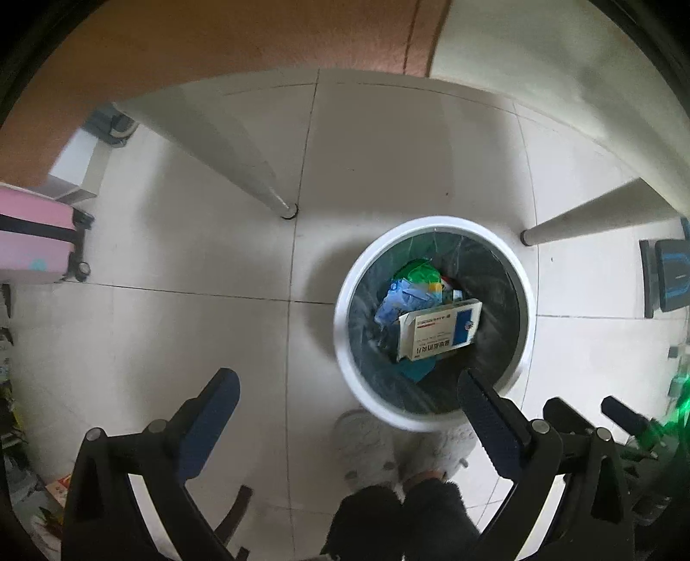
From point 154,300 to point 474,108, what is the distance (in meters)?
1.09

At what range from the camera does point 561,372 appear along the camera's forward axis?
1.756 feet

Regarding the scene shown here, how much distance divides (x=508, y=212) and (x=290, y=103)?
26.29 inches

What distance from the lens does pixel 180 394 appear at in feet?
2.08

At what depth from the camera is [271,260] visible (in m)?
0.60

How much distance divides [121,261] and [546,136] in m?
1.43

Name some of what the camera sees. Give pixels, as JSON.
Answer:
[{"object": "blue tissue wrapper", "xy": [399, 298]}, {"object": "white bin", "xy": [345, 328]}, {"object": "pink suitcase", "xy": [32, 242]}]

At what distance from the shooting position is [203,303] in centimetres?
61.6

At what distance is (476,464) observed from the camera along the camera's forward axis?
0.56m

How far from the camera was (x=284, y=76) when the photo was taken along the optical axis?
607 mm

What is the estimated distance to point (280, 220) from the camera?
60.2cm

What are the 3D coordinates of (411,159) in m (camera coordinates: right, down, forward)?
(0.161, -0.330, 0.581)

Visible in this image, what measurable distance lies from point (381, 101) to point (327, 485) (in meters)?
1.09

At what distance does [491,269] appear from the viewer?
1.223ft

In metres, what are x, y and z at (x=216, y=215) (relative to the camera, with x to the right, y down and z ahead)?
(-0.342, -0.203, 0.611)
